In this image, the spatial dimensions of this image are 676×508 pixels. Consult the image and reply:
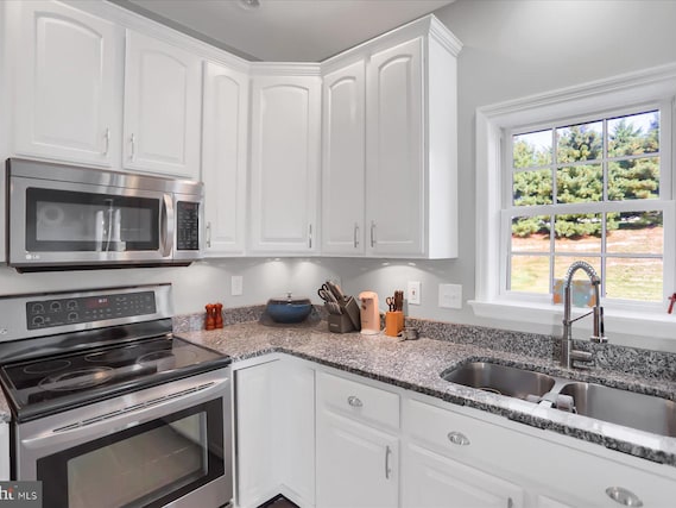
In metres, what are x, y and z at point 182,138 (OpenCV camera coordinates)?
(-0.79, -0.59, 1.95)

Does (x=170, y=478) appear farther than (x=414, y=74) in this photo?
No

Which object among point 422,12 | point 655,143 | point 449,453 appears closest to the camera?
point 449,453

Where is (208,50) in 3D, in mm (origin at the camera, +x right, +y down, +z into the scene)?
(-689, -1081, 2038)

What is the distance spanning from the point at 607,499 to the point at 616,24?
1.76 meters

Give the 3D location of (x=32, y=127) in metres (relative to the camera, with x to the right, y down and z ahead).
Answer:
(-1.20, -0.49, 1.51)

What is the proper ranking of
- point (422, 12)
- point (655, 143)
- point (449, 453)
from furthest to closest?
point (422, 12), point (655, 143), point (449, 453)

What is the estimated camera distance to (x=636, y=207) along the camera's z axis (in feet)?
5.39

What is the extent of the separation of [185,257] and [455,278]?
4.61 ft

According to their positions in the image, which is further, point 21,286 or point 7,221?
point 21,286

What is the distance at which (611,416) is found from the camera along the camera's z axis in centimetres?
144

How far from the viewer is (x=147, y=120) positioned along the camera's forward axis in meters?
1.82

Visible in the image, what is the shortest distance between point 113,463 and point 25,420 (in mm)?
345

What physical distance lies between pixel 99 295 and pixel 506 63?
230 centimetres

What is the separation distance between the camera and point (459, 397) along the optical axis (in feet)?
4.31

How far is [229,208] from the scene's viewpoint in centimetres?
215

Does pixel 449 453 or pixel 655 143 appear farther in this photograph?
pixel 655 143

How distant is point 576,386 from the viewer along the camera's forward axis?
1.51 metres

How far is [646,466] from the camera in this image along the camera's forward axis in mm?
1011

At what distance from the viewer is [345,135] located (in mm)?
2170

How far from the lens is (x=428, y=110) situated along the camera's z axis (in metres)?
1.83

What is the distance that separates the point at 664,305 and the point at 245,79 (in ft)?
7.66

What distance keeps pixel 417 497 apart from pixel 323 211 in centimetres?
150
